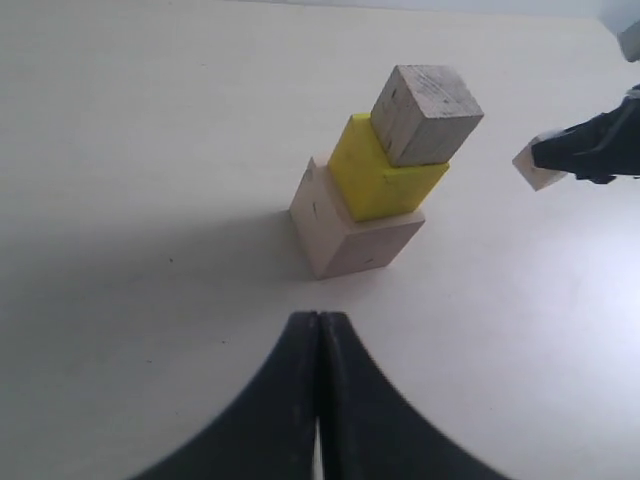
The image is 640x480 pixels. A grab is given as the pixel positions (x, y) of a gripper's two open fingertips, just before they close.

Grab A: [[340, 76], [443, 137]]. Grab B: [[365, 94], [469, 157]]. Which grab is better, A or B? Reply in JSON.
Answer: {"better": "B", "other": "finger_hits_object"}

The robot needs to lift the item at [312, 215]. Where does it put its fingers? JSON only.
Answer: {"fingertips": [[364, 92], [473, 155]]}

